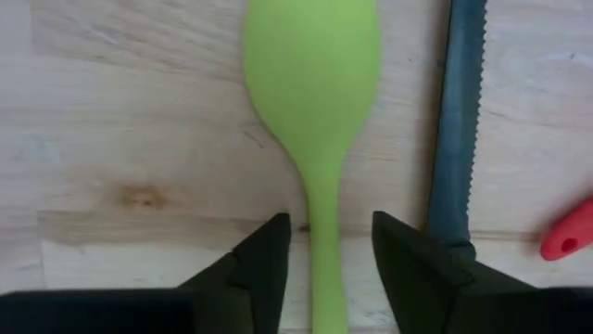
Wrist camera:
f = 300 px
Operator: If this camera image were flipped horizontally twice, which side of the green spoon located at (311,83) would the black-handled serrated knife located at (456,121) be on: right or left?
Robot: right
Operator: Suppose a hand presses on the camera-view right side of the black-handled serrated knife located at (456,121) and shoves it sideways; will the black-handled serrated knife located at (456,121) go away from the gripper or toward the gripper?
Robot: toward the gripper
